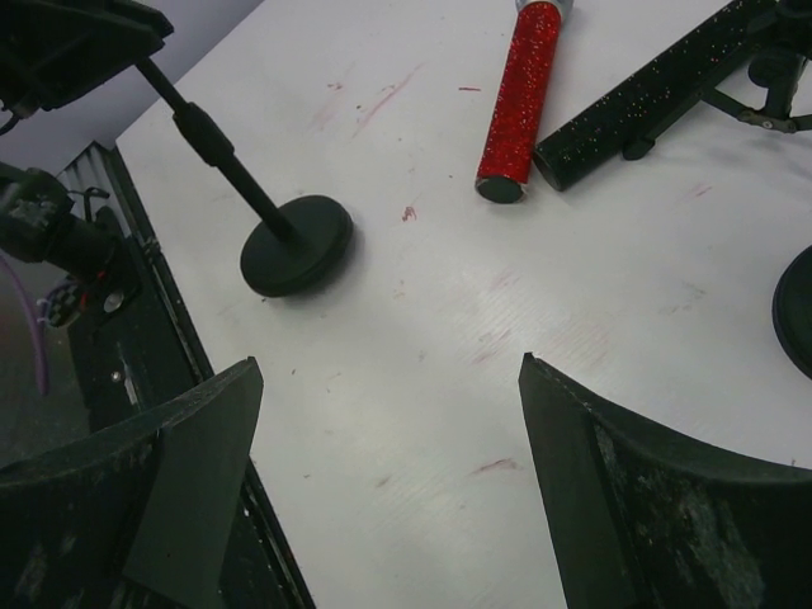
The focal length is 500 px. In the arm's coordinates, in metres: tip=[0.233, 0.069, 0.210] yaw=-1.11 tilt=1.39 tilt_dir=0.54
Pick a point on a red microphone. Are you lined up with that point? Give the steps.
Red microphone: at (503, 174)
Going straight down, the gripper lands at: (527, 479)
Gap right in the picture: about 0.015 m (measured in the arm's xy plane; from this camera angle, the point appears left of the landing spot)
Gap up in the picture: about 0.212 m
Picture right, in the arm's axes = (cos(yaw), sin(yaw)) = (cos(-1.11), sin(-1.11)) = (0.445, -0.896)
Picture up, in the arm's axes = (-sin(yaw), cos(yaw)) = (0.896, 0.445)
Move = gap right * picture right + gap up * picture up = 0.015 * (0.445, -0.896) + 0.212 * (0.896, 0.445) = (0.197, 0.081) m
New position = tip + move = (0.233, 0.069) + (0.197, 0.081) = (0.430, 0.150) m
Distance to move = sqrt(0.197^2 + 0.081^2) = 0.213 m
Lined up (within 0.02 m)? 0.213 >= 0.02, so no
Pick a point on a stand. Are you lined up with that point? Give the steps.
Stand: at (300, 241)
Going straight down, the gripper lands at: (527, 479)
Gap right in the picture: about -0.169 m
Gap up in the picture: about 0.208 m
Picture right, in the arm's axes = (cos(yaw), sin(yaw)) = (cos(-1.11), sin(-1.11)) = (0.445, -0.896)
Picture up, in the arm's axes = (-sin(yaw), cos(yaw)) = (0.896, 0.445)
Move = gap right * picture right + gap up * picture up = -0.169 * (0.445, -0.896) + 0.208 * (0.896, 0.445) = (0.111, 0.244) m
New position = tip + move = (0.233, 0.069) + (0.111, 0.244) = (0.344, 0.313) m
Distance to move = sqrt(0.111^2 + 0.244^2) = 0.268 m
Lined up (within 0.02 m)? 0.268 >= 0.02, so no
